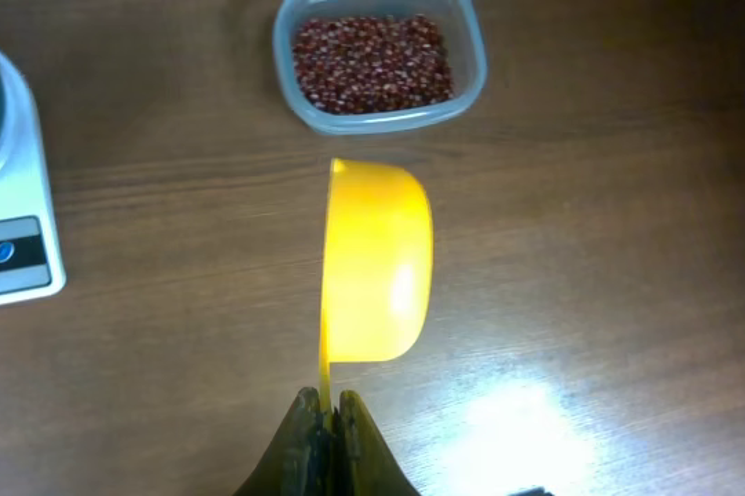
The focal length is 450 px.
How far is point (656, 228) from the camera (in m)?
0.443
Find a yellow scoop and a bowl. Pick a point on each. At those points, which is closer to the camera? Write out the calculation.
Yellow scoop: at (380, 225), depth: about 10.7 cm
Bowl: at (370, 124), depth: about 33.6 cm
Compare the depths: 10.7 < 33.6
Answer: yellow scoop
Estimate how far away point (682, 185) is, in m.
0.452
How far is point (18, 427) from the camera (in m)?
0.347
